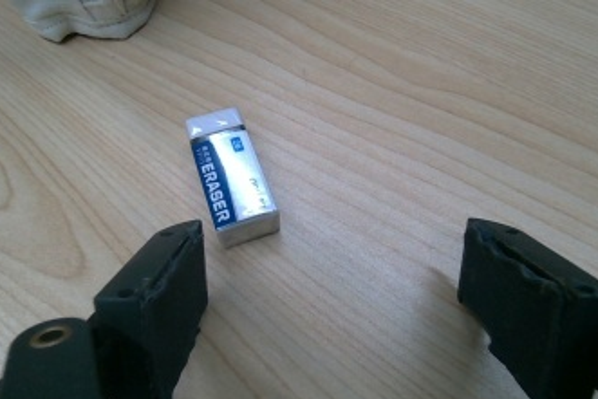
Q: How wide is the eraser where the fingers would close on it?
A: That'd be about 1.7 centimeters.
Q: How far back from the lens is the eraser?
A: The eraser sits about 10.8 centimeters away.
